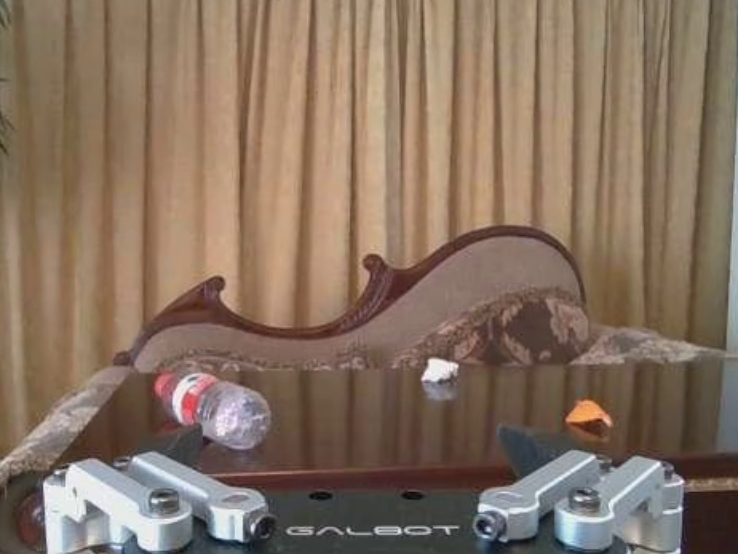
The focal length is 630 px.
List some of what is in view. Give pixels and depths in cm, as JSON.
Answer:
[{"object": "scrap", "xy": [588, 414], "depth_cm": 78.1}, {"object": "bottle", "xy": [214, 407], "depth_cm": 64.3}, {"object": "wad", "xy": [441, 369], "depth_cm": 98.7}]

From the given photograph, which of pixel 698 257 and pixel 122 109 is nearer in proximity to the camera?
pixel 122 109

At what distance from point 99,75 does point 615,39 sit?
2.321 metres

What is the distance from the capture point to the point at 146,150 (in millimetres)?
2574

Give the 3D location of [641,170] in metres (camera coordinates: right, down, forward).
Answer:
(1.253, -0.494, 3.015)

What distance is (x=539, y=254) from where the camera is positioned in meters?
2.354

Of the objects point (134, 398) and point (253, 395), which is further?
point (134, 398)

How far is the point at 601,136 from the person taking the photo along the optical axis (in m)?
3.046

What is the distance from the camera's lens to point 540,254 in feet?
7.731

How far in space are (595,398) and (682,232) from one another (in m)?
2.561

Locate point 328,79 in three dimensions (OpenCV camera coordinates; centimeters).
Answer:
(-17.9, -85.3, 272.2)

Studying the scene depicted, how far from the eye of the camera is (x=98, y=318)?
2.569 metres

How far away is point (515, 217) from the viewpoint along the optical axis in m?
2.958

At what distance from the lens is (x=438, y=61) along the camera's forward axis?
9.269ft

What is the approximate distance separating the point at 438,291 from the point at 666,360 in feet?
2.487

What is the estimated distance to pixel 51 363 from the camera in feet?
8.288

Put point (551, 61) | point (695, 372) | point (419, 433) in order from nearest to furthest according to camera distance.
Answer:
point (419, 433), point (695, 372), point (551, 61)

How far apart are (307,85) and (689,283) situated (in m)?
2.042
